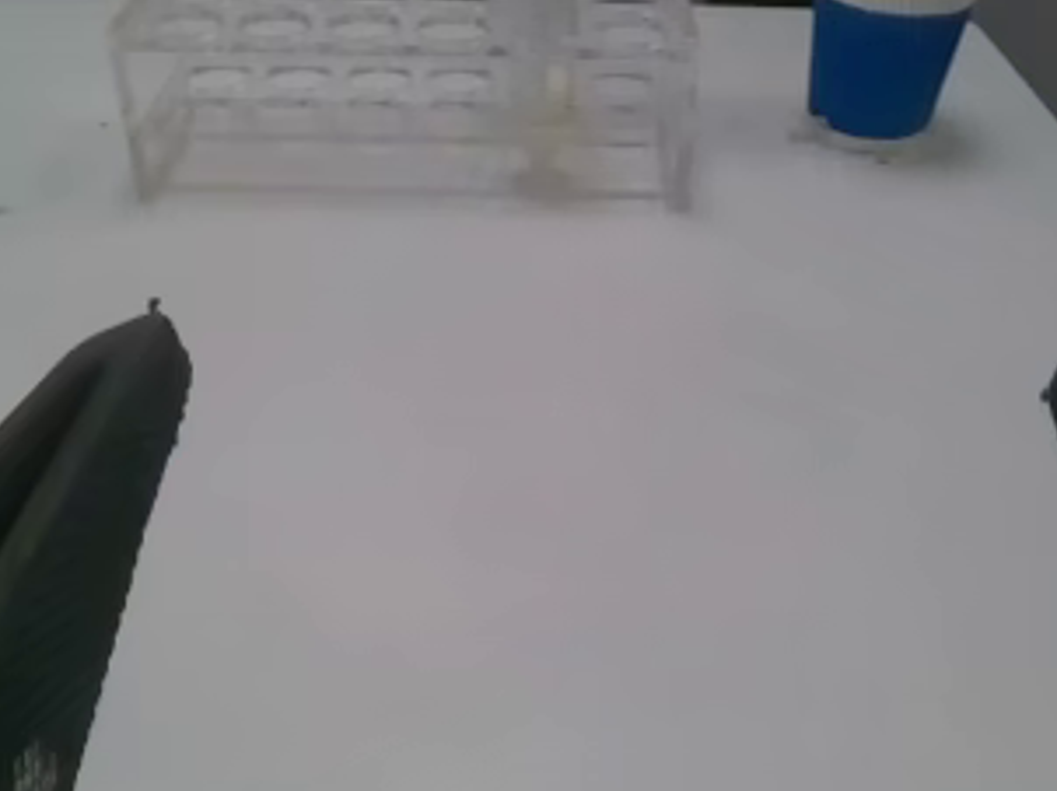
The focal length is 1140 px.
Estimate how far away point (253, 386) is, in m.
0.391
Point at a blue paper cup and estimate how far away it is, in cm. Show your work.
Position in the image: (894, 5)
Edges: (816, 25), (959, 32)
Apparent size = sqrt((959 - 816)^2 + (32 - 25)^2) = 143 px
True size ≈ 6.2 cm
Depth = focal length * true size / apparent size = 1140 * 6.2 / 143 = 49.4 cm
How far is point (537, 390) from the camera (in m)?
0.393
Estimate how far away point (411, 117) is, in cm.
49.5
